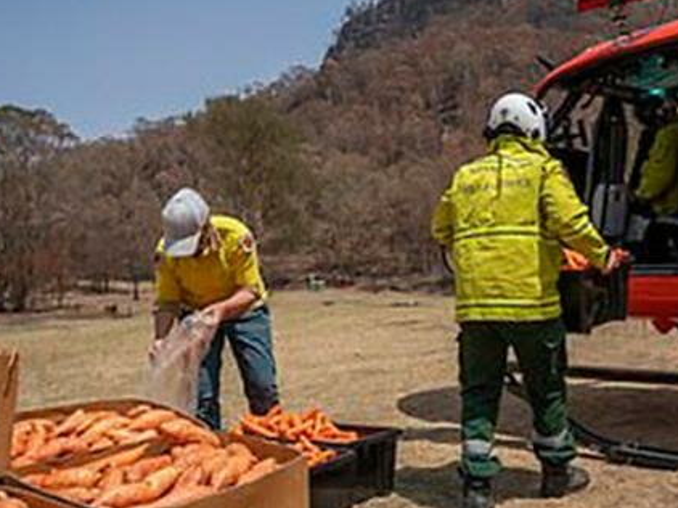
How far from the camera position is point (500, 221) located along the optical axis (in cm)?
424

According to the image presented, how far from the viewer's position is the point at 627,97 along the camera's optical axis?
6507 millimetres

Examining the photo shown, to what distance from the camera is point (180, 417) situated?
11.6ft

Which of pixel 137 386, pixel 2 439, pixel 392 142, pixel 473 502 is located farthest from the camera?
pixel 392 142

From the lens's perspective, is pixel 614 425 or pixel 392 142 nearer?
pixel 614 425

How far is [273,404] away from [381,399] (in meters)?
2.79

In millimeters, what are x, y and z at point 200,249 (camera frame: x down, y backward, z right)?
(-27, -5014, -764)

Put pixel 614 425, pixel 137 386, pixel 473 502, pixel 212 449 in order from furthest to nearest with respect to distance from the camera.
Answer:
pixel 137 386 → pixel 614 425 → pixel 473 502 → pixel 212 449

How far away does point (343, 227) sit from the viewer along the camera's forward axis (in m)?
33.8

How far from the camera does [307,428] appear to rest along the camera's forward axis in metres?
4.70

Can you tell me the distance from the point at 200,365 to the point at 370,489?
1.13 meters

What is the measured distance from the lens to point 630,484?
471cm

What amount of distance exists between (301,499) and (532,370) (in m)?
1.95

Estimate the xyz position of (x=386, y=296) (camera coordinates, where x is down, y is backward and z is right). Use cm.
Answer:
(123, -2529, 143)

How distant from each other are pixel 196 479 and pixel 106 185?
155ft

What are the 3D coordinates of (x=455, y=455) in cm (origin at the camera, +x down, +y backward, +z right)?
(130, -562, 77)

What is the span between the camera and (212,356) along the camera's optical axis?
5382 millimetres

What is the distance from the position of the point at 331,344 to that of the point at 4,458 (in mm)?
10378

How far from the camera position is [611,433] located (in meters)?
6.11

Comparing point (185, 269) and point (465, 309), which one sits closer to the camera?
point (465, 309)

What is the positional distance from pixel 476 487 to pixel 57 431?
1.94 m

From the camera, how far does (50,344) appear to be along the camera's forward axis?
15297 mm
